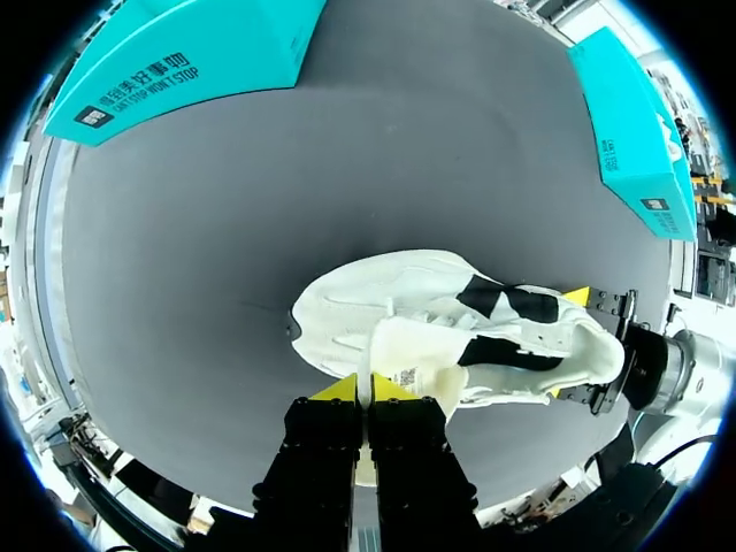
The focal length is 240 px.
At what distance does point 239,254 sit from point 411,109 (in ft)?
0.670

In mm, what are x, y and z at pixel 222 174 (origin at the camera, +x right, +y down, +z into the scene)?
(-132, -99, 179)

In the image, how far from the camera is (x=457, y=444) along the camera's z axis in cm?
24.6

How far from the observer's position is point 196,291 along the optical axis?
195mm

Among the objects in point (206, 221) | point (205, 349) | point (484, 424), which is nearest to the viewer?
point (206, 221)

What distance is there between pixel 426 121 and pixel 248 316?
243 millimetres

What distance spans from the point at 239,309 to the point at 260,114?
18.5 cm

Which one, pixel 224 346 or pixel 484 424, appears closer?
pixel 224 346

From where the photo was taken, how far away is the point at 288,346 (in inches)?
8.24

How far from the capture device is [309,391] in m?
0.218

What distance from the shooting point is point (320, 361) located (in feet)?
0.502

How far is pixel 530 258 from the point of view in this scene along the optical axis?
21.2 cm

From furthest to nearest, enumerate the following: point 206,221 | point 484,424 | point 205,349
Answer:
point 484,424 → point 205,349 → point 206,221

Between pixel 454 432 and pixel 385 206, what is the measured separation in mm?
268

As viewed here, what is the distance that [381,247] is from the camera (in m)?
0.200

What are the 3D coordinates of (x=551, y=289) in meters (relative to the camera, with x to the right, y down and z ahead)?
(0.211, 0.008, 0.218)

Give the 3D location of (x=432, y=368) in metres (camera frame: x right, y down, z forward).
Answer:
(0.040, 0.052, 0.137)

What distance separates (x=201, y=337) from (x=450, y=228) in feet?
0.863

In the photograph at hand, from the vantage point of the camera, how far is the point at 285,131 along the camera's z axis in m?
0.177

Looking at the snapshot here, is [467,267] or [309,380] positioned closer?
[467,267]

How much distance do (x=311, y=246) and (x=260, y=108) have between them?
147 millimetres

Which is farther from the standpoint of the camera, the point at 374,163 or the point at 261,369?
the point at 261,369

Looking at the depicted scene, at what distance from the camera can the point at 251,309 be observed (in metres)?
0.202
